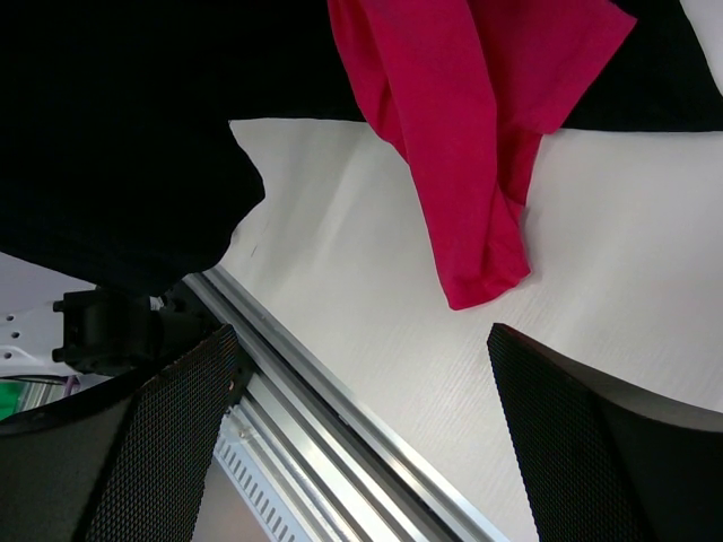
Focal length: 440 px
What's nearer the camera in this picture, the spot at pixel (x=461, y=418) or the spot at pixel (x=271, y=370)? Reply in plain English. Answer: It looks like the spot at pixel (x=461, y=418) is nearer.
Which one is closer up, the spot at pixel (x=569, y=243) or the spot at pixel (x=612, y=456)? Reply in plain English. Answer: Closer: the spot at pixel (x=612, y=456)
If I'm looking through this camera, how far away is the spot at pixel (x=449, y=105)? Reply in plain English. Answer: 29.5 cm.
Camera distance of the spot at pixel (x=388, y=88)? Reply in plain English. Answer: I'd estimate 30.6 cm.
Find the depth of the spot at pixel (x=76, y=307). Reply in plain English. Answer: The camera is 41.0 cm from the spot at pixel (x=76, y=307).
